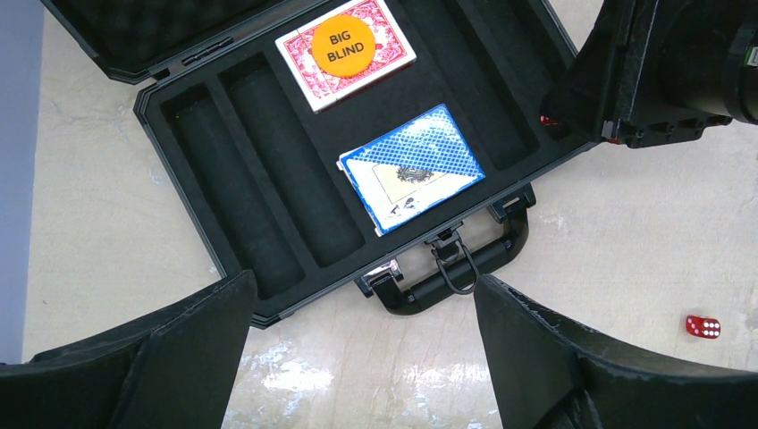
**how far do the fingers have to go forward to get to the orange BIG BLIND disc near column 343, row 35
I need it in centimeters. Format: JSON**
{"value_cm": 22.1}

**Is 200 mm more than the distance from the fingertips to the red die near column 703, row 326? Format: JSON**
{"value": false}

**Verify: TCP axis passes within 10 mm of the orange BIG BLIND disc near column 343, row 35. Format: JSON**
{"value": false}

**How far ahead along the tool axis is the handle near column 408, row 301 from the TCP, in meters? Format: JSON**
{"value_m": 0.083}

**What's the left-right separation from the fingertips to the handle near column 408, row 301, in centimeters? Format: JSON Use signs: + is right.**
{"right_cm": 2.8}

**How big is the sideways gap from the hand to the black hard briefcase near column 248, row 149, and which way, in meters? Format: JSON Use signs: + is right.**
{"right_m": -0.097}

